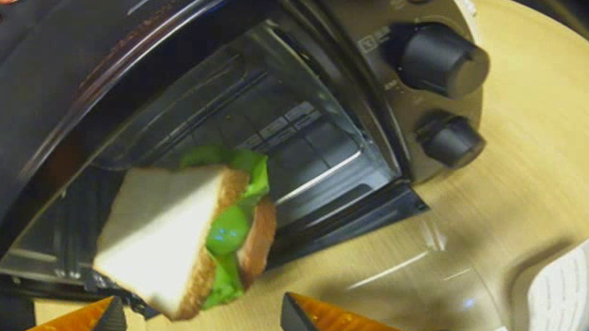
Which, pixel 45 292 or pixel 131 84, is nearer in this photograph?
pixel 131 84

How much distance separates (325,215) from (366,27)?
0.148m

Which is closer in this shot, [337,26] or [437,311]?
[337,26]

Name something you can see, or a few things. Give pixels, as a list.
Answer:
- black toaster oven (248, 99)
- triangular sandwich (183, 239)

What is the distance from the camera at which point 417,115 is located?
0.134 metres

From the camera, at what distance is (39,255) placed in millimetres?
186

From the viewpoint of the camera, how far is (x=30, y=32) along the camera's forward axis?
0.999 feet

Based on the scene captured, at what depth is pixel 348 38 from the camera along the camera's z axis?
0.092 metres

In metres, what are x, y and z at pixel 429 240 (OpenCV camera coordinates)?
(0.092, 0.051, 0.184)

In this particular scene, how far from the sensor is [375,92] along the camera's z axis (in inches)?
4.61

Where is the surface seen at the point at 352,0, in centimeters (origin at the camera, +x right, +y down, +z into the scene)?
(2.2, -5.7, 8.0)

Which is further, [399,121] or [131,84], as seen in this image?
[399,121]

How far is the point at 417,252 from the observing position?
0.605ft

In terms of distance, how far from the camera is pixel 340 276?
0.663 ft

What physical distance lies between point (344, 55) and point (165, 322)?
311 millimetres

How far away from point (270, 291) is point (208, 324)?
0.244 ft

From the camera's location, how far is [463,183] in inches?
7.46

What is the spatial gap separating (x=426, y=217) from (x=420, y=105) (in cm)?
9.8
